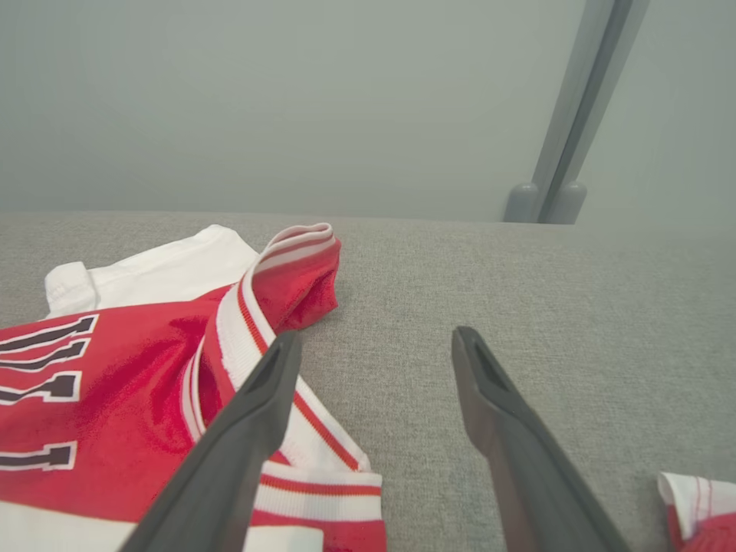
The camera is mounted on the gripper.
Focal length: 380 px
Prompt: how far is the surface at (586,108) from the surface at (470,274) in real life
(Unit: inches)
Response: 14.6

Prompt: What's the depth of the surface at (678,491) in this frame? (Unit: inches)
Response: 5.7

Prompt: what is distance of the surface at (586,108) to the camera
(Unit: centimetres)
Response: 47.4

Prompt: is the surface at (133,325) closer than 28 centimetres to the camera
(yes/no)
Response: Yes

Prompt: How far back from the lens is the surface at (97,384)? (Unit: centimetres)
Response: 16.3

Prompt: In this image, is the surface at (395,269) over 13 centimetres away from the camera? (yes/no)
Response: Yes

